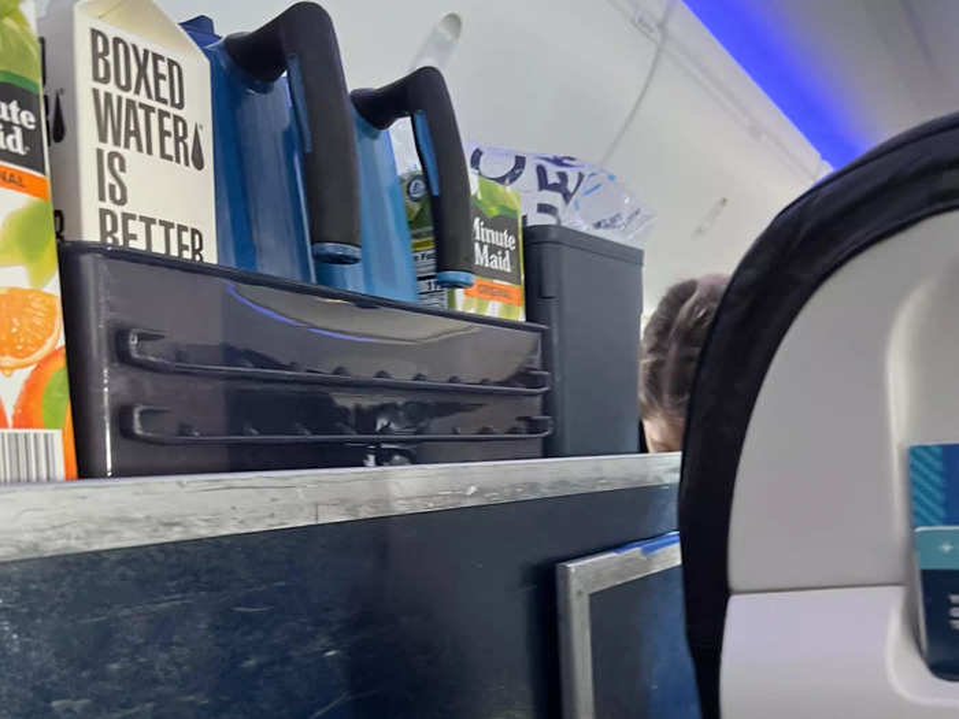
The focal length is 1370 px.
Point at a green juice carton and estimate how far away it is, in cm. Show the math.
Position in the image: (485, 249)
Opposite edges: (418, 171), (510, 318)
Apparent span = sqrt((510 - 418)^2 + (318 - 171)^2) = 173 px
Real span: about 14.2 cm
Depth = focal length * real span / apparent span = 1370 * 14.2 / 173 = 112.5 cm
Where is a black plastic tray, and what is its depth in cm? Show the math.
Position in the image: (282, 374)
Opposite edges: (69, 349), (541, 399)
Apparent span = sqrt((541 - 69)^2 + (399 - 349)^2) = 475 px
Real span: about 30.2 cm
Depth = focal length * real span / apparent span = 1370 * 30.2 / 475 = 87.1 cm
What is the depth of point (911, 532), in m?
0.778
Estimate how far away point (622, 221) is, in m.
1.419
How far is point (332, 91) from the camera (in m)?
0.894
